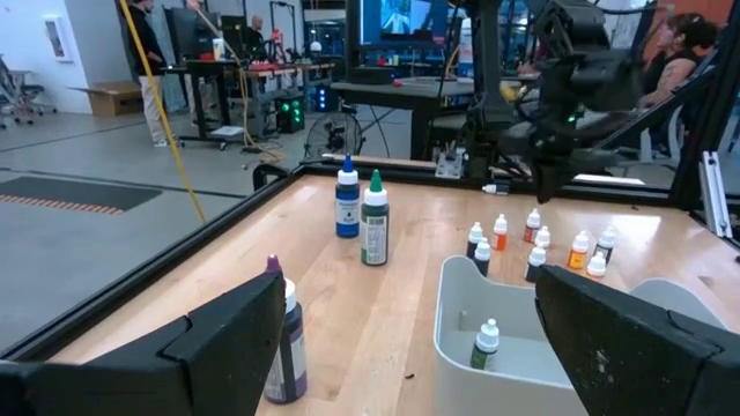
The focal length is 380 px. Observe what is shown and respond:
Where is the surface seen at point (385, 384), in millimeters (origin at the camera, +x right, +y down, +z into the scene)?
(10, 136, 294)

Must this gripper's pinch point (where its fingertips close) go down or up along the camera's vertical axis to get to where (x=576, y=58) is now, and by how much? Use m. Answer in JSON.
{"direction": "up", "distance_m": 0.210}

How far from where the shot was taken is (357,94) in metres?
1.196

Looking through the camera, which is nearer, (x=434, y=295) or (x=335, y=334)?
(x=335, y=334)

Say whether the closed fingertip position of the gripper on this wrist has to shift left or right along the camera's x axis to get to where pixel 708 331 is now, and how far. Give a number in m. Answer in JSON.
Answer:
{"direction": "right", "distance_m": 0.049}

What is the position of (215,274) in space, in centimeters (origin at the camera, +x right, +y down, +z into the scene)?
(-18.0, 7.2, 42.8)

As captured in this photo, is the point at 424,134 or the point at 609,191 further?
the point at 424,134

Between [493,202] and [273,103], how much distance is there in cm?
366.8

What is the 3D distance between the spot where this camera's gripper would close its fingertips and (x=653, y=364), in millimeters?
60

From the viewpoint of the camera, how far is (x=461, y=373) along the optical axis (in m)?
0.210

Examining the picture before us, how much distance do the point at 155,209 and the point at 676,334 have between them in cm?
268.6

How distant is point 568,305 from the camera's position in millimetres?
90

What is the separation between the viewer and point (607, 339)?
0.254 ft

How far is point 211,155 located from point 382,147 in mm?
1585

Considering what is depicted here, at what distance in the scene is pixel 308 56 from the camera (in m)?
4.163

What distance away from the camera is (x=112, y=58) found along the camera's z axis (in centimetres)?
451.9

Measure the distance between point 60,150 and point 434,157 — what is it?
12.753 feet

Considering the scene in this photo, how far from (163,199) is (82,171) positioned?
41.24 inches

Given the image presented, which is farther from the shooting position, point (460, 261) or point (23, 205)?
point (23, 205)

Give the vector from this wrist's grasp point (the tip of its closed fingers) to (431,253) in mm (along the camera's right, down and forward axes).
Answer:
(66, 35, 373)

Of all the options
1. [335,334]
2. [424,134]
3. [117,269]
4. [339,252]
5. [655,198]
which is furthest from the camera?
[117,269]

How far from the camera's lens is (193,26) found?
333.2cm

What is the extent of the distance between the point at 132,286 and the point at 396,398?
0.294m

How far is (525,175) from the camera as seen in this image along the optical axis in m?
0.700

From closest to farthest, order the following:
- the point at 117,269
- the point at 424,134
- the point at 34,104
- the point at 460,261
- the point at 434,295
the point at 460,261 < the point at 434,295 < the point at 424,134 < the point at 117,269 < the point at 34,104

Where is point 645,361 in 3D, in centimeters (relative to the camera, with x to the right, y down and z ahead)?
(5.0, 2.7, 6.8)

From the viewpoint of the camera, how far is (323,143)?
3.251 meters
